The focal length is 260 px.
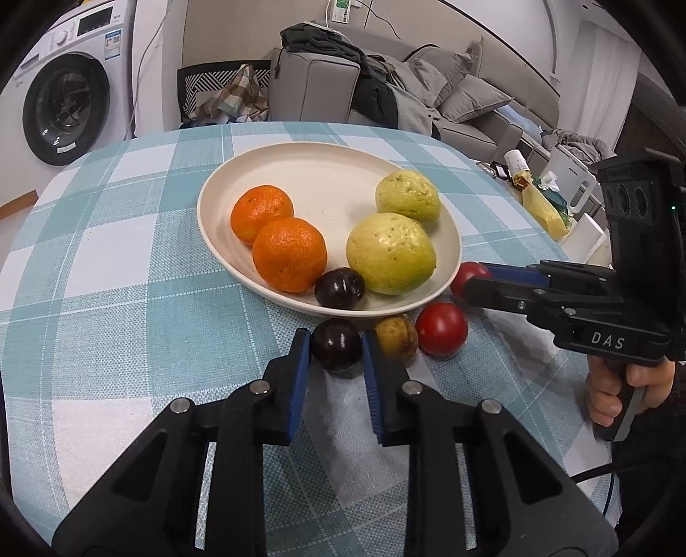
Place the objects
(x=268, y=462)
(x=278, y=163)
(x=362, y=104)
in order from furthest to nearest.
(x=362, y=104) → (x=278, y=163) → (x=268, y=462)

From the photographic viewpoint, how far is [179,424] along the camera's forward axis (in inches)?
2.14

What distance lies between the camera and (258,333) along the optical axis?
0.168 meters

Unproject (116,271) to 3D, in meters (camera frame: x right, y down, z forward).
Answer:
(-0.185, 0.000, 0.167)

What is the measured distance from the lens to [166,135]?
0.337m

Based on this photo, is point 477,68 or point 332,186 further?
point 477,68

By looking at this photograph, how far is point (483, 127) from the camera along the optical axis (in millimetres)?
1558

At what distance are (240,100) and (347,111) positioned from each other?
817mm

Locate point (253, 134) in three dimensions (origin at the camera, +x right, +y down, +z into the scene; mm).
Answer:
(-133, -221, 370)

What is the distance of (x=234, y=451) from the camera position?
0.160 feet

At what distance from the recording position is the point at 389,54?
142.1cm

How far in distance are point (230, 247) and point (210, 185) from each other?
0.218 ft

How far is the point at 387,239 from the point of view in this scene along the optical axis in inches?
6.70

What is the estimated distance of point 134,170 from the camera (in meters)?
0.261

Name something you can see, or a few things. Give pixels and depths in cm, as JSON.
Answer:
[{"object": "plate", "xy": [309, 171], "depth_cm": 29.4}, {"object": "dark plum", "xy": [335, 349], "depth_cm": 11.5}]

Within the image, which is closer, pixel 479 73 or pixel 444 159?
pixel 444 159

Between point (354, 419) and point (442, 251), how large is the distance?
16.4 centimetres

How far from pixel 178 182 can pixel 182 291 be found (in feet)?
0.527
